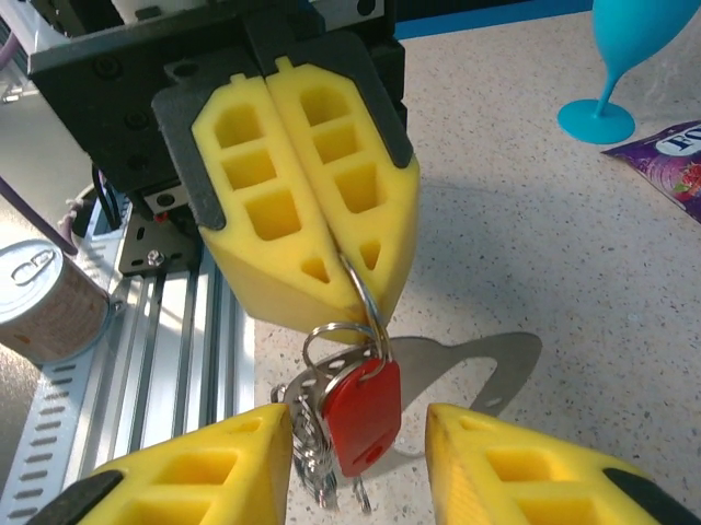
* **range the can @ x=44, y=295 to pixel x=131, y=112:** 239 mm.
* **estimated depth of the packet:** 373 mm.
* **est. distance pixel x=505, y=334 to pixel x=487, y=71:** 358 mm.
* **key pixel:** x=362, y=413
